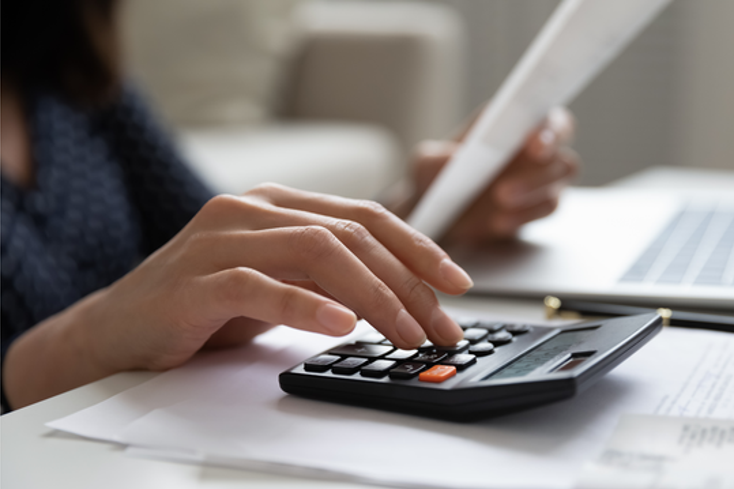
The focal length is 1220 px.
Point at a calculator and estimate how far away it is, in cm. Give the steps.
Position in the image: (473, 367)
Opposite edges: (282, 388), (658, 331)
Size in the image = sqrt((658 - 282)^2 + (388 - 331)^2) = 380 px
Physical size: about 14.4 cm
Depth = focal length * physical size / size in the image = 1220 * 14.4 / 380 = 46.2 cm
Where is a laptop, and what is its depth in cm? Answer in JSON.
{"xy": [699, 248], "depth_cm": 72.2}
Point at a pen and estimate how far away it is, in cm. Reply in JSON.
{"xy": [688, 320], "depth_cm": 56.6}
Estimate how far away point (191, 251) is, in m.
0.507
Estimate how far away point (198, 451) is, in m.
0.432
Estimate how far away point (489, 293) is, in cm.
65.9
